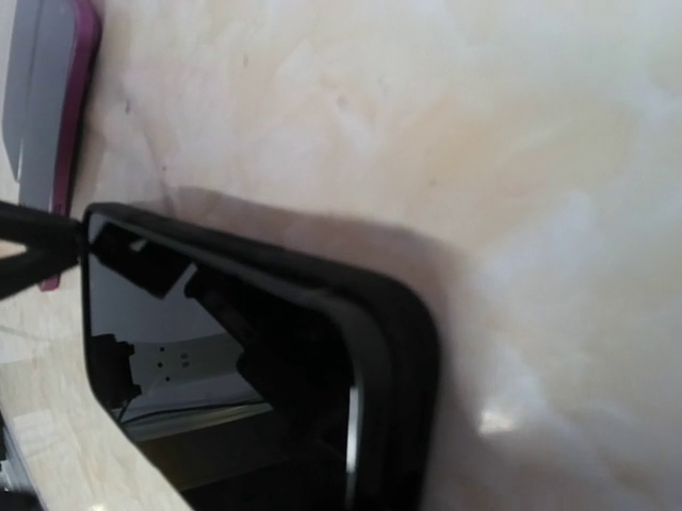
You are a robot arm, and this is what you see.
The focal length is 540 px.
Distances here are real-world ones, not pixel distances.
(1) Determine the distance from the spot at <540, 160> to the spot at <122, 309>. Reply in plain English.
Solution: I'd say 134mm.
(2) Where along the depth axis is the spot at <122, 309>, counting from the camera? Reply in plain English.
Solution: Somewhere near 163mm.
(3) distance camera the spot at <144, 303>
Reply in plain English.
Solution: Estimated at 151mm.
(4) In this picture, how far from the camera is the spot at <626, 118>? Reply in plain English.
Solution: The spot at <626, 118> sits about 66mm away.
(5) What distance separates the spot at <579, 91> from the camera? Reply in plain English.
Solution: Around 70mm.
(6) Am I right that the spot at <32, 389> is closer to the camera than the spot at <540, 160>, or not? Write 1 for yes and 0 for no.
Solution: 0
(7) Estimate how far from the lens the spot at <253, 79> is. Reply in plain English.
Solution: It's roughly 124mm from the lens.
